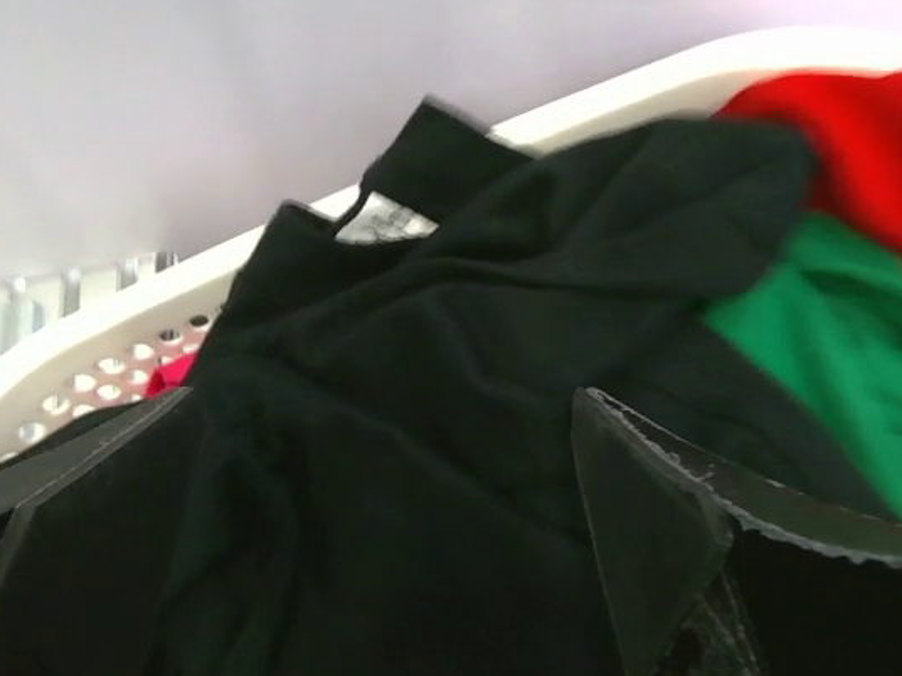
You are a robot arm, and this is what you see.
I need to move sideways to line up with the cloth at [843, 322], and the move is 12.3 cm to the right.
